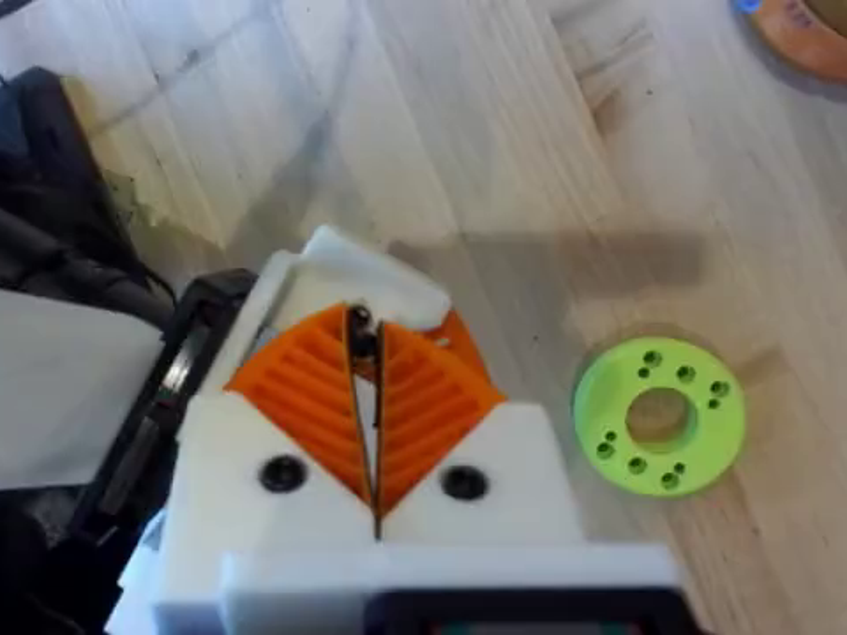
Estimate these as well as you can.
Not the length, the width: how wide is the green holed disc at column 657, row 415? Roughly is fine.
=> roughly 9 cm
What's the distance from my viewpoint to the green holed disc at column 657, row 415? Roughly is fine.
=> roughly 37 cm
